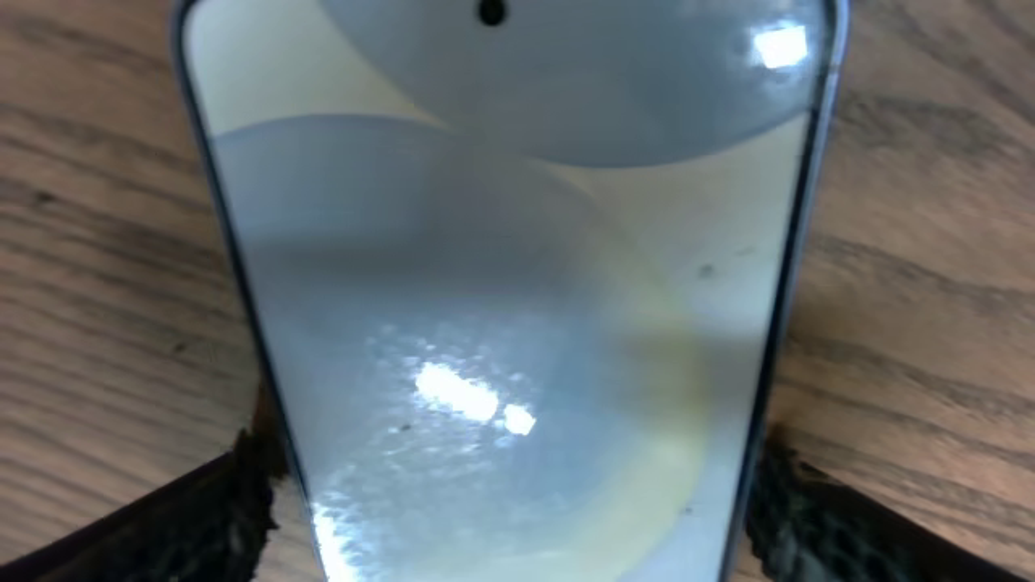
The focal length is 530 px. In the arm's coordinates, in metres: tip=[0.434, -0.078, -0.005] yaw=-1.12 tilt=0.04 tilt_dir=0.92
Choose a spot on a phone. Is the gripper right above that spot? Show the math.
Phone: pixel (511, 170)
Where the gripper would land: (513, 477)
Error right in the picture ≈ 0.000 m
Error up in the picture ≈ 0.057 m
Picture right, in the arm's axes = (cos(yaw), sin(yaw)) = (cos(-1.12), sin(-1.12)) = (0.436, -0.900)
Picture up, in the arm's axes = (-sin(yaw), cos(yaw)) = (0.900, 0.436)
Move = error right × picture right + error up × picture up = 0.000 × (0.436, -0.900) + 0.057 × (0.900, 0.436) = (0.051, 0.025) m
Target = tip + move = (0.434, -0.078) + (0.051, 0.025) = (0.485, -0.053) m
Distance to move = √(0.051² + 0.025²) = 0.057 m
Lined up (within 0.02 m)? 0.057 ≥ 0.02, so no
